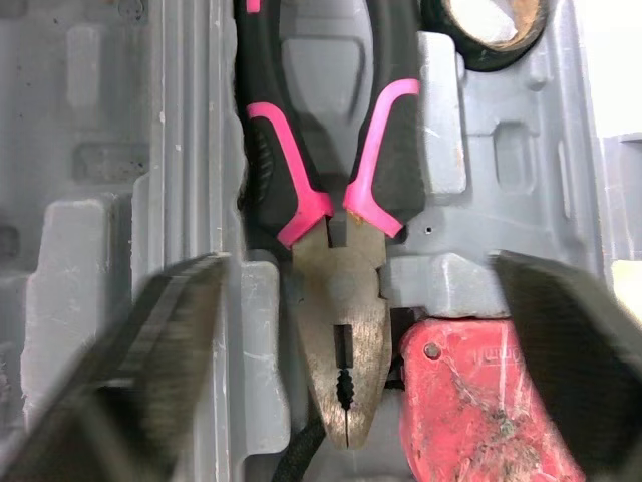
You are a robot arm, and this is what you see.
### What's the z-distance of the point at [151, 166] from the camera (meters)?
I'd say 0.108 meters.

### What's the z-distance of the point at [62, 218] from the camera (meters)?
I'd say 0.112 meters.

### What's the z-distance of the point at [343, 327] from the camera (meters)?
I'd say 0.115 meters.

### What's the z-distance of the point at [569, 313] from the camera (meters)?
I'd say 0.069 meters.

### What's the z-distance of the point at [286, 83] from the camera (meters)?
I'd say 0.123 meters.

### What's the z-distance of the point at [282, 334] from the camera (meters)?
I'd say 0.121 meters.

